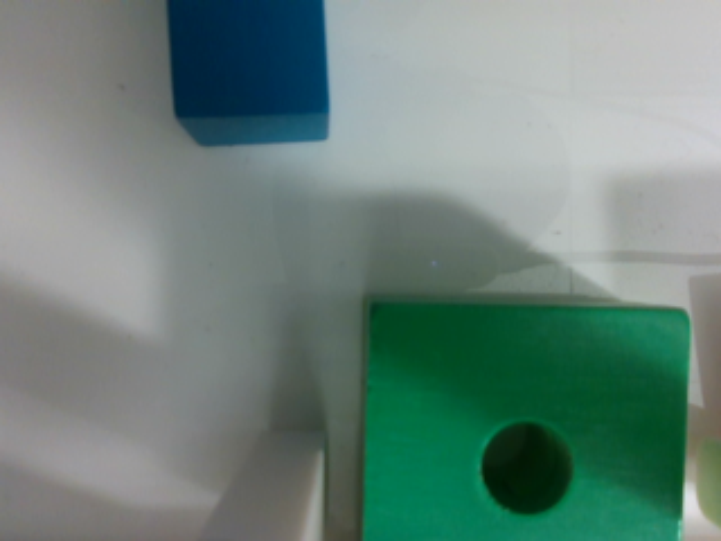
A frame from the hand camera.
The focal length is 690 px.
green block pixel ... (451, 395)
